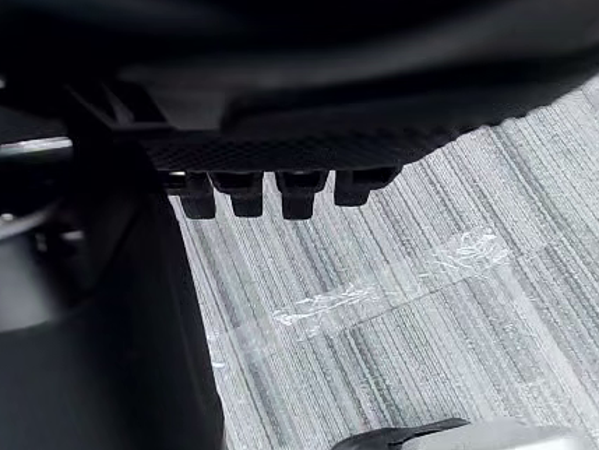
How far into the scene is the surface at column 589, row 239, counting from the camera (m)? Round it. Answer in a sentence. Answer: The range from the camera to the surface at column 589, row 239 is 0.61 m.
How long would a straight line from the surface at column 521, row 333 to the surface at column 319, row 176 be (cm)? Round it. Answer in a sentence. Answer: distance from the surface at column 521, row 333 to the surface at column 319, row 176 is roughly 56 cm
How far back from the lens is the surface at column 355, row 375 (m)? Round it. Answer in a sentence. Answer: From the lens, the surface at column 355, row 375 is about 0.58 m away.
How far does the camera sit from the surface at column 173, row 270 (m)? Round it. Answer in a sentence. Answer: From the viewpoint of this photo, the surface at column 173, row 270 is 0.06 m away.
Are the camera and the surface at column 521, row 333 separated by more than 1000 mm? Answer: no
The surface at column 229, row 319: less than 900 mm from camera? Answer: yes
